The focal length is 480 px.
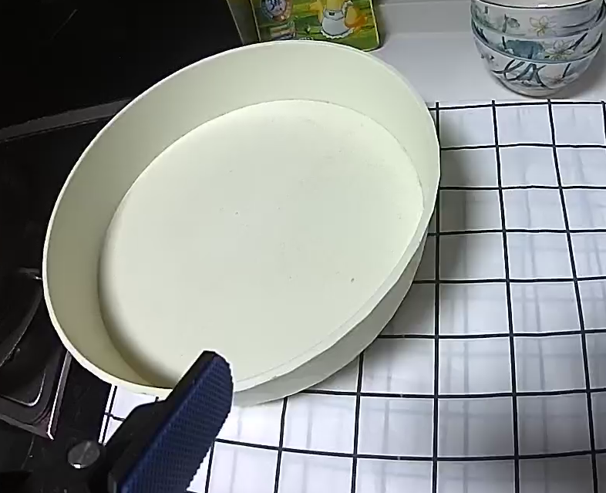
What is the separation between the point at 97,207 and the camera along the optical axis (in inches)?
14.84

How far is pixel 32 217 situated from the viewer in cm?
38.2

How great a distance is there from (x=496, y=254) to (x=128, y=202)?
0.998ft

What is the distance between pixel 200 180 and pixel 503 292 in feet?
0.826

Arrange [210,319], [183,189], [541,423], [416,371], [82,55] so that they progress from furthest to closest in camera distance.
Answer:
1. [82,55]
2. [183,189]
3. [210,319]
4. [416,371]
5. [541,423]

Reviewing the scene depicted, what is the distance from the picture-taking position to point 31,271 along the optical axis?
345 millimetres

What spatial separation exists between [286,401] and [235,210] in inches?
5.73

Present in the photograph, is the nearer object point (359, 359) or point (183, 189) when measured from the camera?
point (359, 359)

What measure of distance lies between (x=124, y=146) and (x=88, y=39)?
0.178 metres

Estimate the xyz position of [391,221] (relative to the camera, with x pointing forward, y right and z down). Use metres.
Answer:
(0.312, 0.059, -0.017)

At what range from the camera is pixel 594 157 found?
315 millimetres

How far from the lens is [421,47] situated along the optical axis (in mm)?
449

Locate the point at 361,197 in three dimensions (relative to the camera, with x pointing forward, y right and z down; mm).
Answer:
(330, 41, -35)

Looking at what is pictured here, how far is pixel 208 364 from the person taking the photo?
104 millimetres

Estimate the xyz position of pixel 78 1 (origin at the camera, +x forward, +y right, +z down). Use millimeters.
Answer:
(414, -255, -246)

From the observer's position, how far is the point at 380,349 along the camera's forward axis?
0.292 m

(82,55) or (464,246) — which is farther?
(82,55)

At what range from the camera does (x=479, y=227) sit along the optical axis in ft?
1.037

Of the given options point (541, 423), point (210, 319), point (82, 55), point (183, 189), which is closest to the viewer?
point (541, 423)

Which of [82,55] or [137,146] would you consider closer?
[137,146]

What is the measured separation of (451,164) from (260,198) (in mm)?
149

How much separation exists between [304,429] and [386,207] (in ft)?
0.515

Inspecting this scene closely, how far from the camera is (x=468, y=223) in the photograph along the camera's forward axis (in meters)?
0.321
